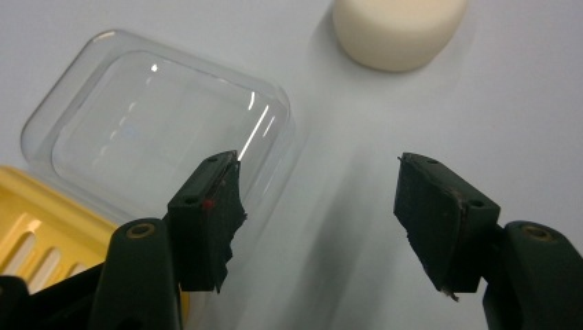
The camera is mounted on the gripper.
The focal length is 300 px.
The distance between the lens and the spot at pixel (x=498, y=307) is 0.064 meters.
The depth of the yellow slotted soap tray at pixel (x=35, y=233) is 0.153 meters.
The spot at pixel (x=253, y=21) lies at roughly 0.195 meters from the camera.
Of the spot at pixel (x=378, y=162) and the spot at pixel (x=425, y=187), nearest the camera position is the spot at pixel (x=425, y=187).
